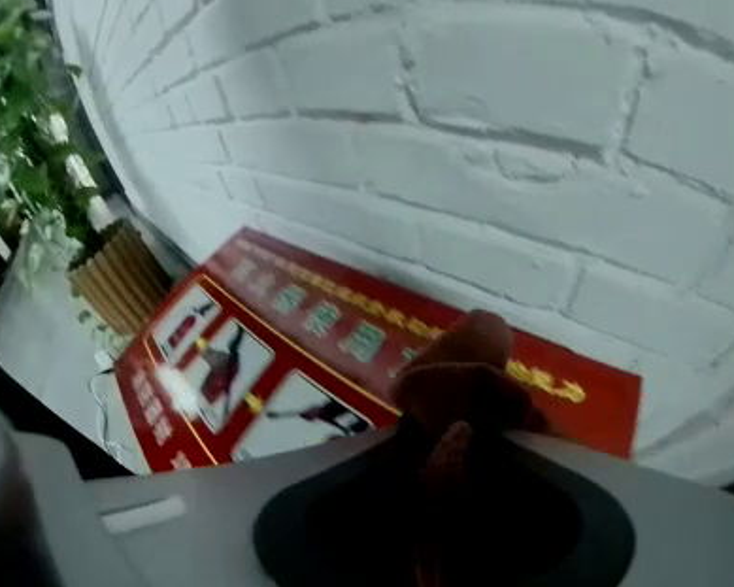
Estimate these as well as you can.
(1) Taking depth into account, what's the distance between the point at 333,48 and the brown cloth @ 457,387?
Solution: Roughly 8.1 inches in a straight line.
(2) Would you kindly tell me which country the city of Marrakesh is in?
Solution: Morocco
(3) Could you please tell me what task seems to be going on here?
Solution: Handling a soft, reddish-brown item
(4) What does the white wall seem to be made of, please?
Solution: Painted bricks
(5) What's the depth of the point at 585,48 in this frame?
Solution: 2.7 inches.
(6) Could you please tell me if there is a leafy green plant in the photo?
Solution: Yes, there is a leafy green plant on the left.
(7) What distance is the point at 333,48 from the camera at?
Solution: Estimated at 6.0 inches.
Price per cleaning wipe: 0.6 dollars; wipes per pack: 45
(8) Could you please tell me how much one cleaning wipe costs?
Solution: 0.6 dollars
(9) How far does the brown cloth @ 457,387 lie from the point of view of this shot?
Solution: I'd estimate 3.9 inches.
